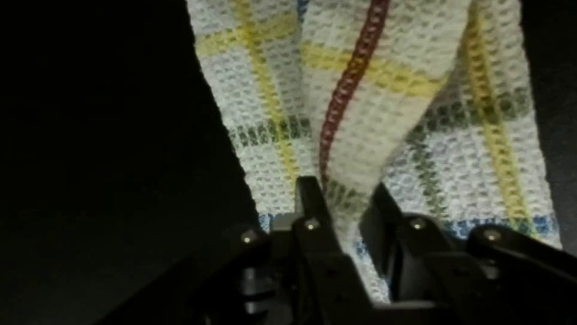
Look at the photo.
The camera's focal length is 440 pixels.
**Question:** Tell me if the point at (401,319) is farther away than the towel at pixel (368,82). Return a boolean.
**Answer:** false

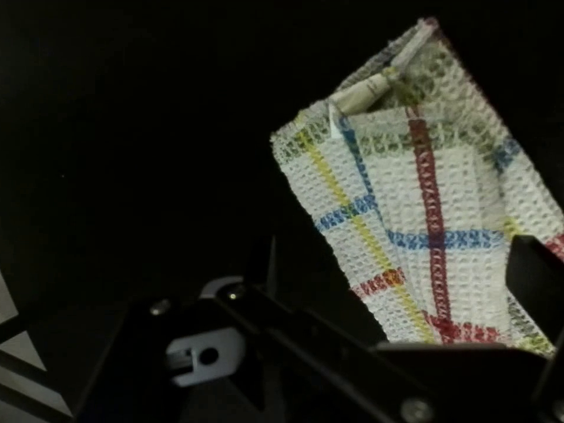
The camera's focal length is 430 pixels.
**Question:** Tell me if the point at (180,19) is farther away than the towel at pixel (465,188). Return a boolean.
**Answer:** true

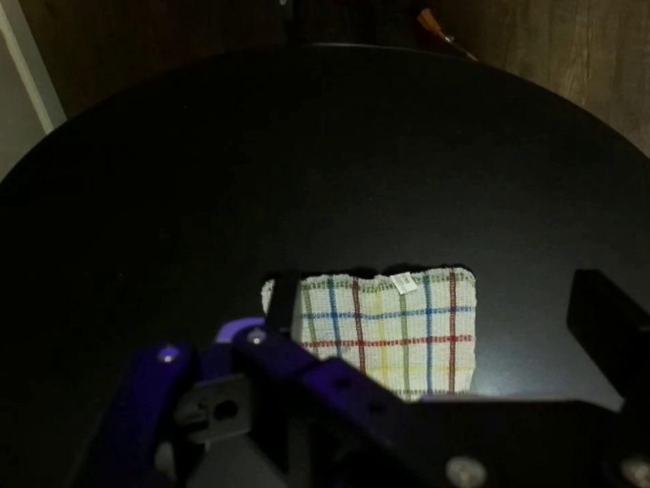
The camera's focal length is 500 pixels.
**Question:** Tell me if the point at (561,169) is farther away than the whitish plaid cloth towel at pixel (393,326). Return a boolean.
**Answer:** false

